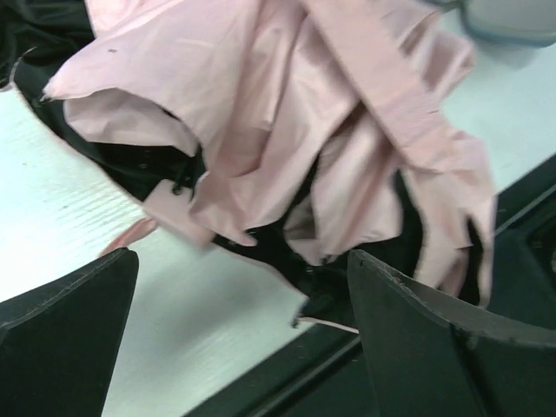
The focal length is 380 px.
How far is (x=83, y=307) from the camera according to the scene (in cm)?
10.1

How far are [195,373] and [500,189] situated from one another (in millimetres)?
286

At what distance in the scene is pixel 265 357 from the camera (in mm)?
249

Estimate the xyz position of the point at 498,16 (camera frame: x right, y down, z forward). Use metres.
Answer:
(0.191, -0.167, 0.340)

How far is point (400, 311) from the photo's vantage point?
3.76 inches

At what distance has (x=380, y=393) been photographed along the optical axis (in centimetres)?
11.2

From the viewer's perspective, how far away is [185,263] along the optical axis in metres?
0.240

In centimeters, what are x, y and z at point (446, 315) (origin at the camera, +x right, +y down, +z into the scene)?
(3.6, 2.3, 8.2)

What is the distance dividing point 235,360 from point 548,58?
388 millimetres

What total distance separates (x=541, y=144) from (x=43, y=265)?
409 mm

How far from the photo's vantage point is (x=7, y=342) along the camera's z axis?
6.9 cm

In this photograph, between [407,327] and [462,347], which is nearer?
[462,347]

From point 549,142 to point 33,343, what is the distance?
0.415 metres

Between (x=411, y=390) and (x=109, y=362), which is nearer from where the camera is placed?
(x=411, y=390)

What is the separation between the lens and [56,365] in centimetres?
8.7

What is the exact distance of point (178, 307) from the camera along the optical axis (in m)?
0.236

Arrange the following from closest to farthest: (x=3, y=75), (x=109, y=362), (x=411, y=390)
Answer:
(x=411, y=390)
(x=109, y=362)
(x=3, y=75)
